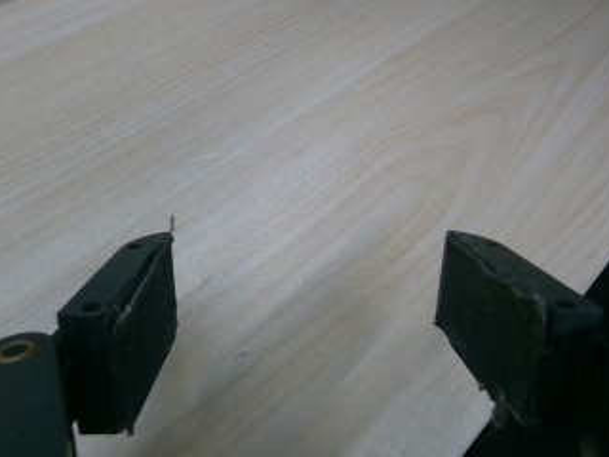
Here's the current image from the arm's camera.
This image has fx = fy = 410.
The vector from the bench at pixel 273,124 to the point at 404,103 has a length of 0.054 meters.
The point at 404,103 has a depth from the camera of 0.165 meters.
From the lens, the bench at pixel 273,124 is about 0.149 meters away.
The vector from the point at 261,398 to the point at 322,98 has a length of 0.109 meters.
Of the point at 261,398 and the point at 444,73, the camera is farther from the point at 444,73.
